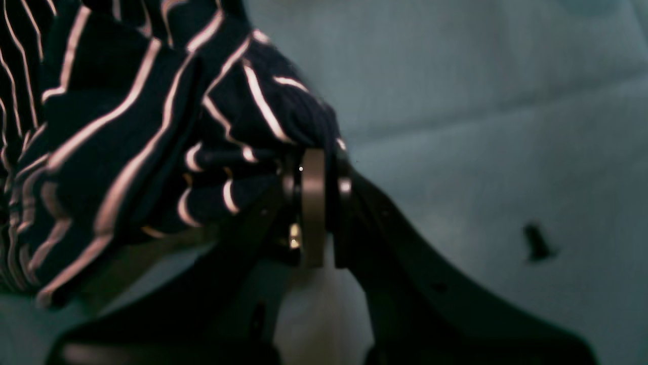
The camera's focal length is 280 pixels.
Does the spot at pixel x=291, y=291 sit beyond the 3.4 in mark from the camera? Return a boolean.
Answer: True
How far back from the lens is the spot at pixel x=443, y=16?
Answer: Its depth is about 5.5 in.
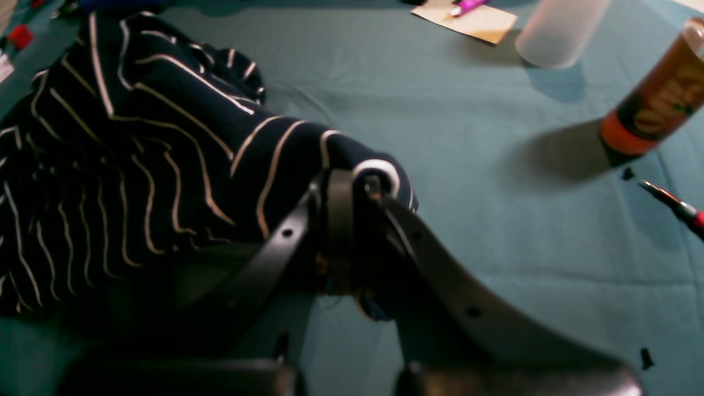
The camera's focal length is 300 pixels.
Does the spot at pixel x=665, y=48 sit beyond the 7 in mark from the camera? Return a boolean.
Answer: True
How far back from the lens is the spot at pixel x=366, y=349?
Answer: Its depth is about 10.5 in.
